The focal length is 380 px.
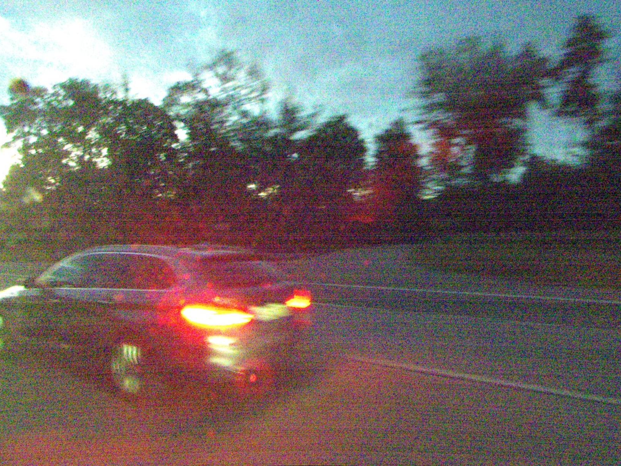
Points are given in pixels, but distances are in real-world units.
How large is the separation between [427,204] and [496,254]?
131ft

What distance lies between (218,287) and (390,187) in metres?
56.8

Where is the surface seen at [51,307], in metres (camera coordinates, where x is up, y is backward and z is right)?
(-0.84, -4.44, -3.04)

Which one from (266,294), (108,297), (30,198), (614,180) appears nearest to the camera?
(266,294)

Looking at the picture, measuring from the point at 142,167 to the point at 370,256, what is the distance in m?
33.6

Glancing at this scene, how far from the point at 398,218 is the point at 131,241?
1331 inches

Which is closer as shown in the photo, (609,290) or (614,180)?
(609,290)

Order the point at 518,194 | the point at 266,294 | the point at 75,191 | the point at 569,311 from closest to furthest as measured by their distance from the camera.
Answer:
the point at 266,294 < the point at 569,311 < the point at 518,194 < the point at 75,191

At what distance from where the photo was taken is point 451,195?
5143 cm

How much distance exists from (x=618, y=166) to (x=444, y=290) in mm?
39447

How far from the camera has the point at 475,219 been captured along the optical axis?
52915 millimetres

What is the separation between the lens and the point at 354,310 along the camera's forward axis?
8.91 m

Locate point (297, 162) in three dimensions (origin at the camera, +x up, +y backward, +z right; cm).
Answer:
(721, -4049, -139)

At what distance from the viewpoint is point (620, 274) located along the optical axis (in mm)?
14835

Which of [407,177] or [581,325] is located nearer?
[581,325]

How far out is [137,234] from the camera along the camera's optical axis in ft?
153

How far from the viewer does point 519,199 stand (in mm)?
54225

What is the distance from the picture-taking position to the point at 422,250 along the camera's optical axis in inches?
999

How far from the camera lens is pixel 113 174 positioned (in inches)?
1878

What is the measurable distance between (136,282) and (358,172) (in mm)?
61759

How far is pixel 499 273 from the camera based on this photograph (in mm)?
16919

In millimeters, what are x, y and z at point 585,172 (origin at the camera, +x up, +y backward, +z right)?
(6345, -41668, 29903)

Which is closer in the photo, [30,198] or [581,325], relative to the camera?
[581,325]
